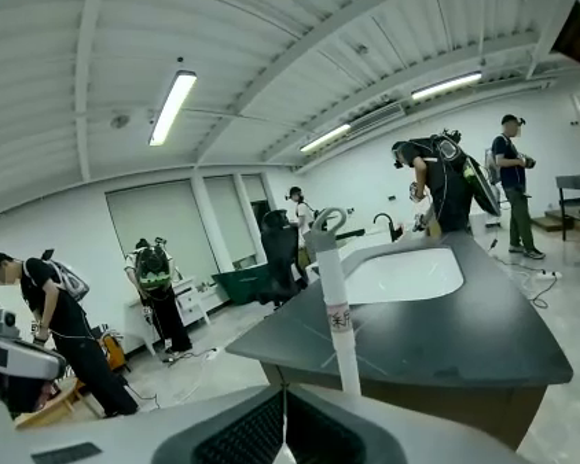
How far is the spot at (114, 397) from me, looking through this camera? Tell me briefly.
Answer:
0.96 m.
How much distance lies between the spot at (114, 397) and the spot at (145, 357), point to point? Tell me briefly.
Answer:
About 1.33 m, straight-line.
between the spot at (276, 251) and the spot at (145, 357) which is further from camera
Tell me briefly.
Answer:
the spot at (145, 357)
Estimate how far from the lens the spot at (382, 110) is. Answer in a sentence.
Answer:
Its depth is about 3.68 m.
